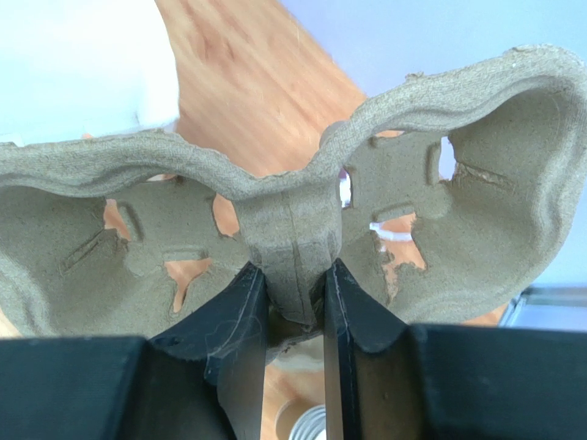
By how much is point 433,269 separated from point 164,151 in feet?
0.39

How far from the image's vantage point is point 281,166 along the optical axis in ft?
1.99

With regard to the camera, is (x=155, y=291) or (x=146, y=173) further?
(x=155, y=291)

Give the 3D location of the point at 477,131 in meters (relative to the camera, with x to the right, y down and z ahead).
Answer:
(0.072, -0.035, 0.152)

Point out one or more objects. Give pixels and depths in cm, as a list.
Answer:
- pulp carrier [274,211]: 11.3 cm

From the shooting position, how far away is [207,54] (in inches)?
23.33

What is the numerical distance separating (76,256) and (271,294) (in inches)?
3.07

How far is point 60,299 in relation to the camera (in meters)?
0.14

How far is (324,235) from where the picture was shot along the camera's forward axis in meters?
0.12

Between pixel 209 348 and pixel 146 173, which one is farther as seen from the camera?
pixel 146 173

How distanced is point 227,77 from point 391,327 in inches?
22.99

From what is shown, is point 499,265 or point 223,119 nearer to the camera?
point 499,265

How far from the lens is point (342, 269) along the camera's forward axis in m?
0.12

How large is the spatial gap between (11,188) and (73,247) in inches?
1.43

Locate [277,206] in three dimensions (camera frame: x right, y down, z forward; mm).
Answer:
(-5, -4, 113)

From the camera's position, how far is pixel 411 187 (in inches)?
6.81

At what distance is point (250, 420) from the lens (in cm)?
8.6

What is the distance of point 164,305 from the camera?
0.16m
